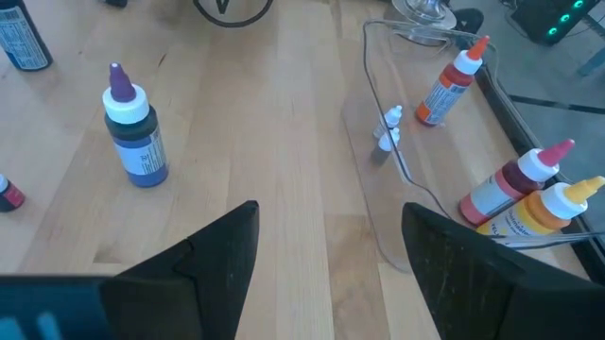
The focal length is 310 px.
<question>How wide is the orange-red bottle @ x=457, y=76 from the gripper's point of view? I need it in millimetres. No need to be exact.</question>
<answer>33 mm</answer>
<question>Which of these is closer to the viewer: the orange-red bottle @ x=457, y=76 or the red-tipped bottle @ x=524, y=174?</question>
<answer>the red-tipped bottle</answer>
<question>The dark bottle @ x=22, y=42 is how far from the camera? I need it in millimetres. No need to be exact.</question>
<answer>295 mm</answer>
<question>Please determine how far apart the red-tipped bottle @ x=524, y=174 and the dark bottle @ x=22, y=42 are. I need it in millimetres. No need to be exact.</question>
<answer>483 mm</answer>
